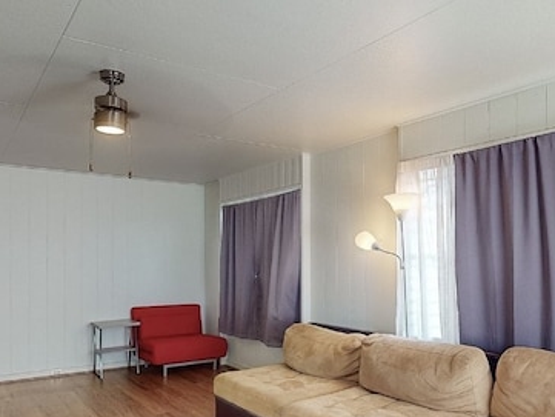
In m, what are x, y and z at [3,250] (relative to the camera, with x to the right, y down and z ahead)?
(-2.97, 0.48, 5.18)

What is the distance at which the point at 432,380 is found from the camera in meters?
2.62

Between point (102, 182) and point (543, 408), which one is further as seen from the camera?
point (102, 182)

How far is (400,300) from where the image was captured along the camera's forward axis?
3.44 meters

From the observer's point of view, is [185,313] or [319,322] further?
[185,313]

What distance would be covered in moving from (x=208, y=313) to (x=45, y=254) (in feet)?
7.02

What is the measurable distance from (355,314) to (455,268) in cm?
114

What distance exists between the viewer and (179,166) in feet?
17.5

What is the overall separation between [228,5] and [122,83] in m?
1.10

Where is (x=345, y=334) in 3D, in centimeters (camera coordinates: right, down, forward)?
(54, 101, 361)

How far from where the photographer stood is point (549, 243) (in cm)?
258

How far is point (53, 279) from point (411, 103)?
14.4 feet

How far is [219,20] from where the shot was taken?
2133mm

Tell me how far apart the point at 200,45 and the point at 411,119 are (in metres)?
1.74

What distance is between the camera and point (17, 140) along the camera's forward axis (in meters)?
4.23

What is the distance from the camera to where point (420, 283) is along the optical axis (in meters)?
3.34

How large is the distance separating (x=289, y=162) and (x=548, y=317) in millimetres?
2858

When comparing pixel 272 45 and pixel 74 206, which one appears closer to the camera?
pixel 272 45

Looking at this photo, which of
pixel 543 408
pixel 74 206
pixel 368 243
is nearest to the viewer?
pixel 543 408

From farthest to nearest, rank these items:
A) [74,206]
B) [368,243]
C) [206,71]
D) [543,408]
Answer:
[74,206], [368,243], [206,71], [543,408]

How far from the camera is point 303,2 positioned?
6.48ft

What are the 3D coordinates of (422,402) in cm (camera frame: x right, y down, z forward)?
(86, 115, 265)

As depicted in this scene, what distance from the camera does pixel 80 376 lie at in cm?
528
